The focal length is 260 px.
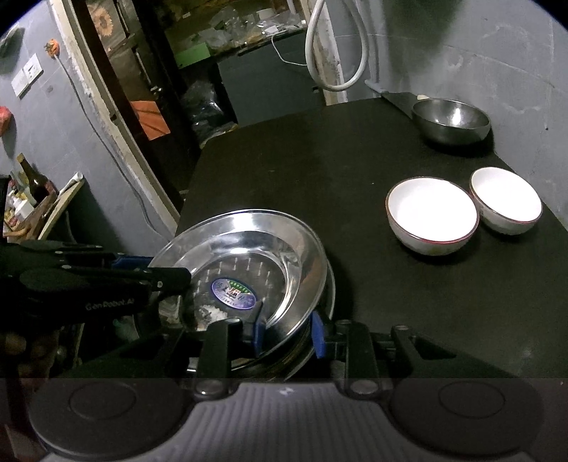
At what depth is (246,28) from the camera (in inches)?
51.22

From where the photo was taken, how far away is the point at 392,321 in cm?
18.1

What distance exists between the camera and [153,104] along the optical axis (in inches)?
48.67

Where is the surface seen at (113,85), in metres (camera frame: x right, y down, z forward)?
(-0.601, -0.561, 0.632)

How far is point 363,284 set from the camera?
0.21 m

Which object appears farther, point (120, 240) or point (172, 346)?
point (120, 240)

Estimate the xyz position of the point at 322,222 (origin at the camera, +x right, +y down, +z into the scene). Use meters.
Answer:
(0.037, -0.026, 0.270)

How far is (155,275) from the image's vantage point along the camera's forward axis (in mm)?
170

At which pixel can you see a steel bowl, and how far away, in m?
(451, 117), 0.305 m

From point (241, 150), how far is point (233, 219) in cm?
27.3

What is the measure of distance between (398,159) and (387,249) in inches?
6.25

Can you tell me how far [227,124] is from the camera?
4.948 ft

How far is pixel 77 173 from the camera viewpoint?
72.2cm

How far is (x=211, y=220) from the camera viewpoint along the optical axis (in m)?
0.22

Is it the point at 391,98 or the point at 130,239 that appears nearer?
the point at 391,98

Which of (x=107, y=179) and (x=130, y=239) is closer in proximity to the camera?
(x=107, y=179)

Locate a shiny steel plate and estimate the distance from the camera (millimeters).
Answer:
(249,231), 214 millimeters

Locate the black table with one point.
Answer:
[320,160]

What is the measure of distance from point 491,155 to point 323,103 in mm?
925

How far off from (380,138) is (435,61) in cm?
20.5
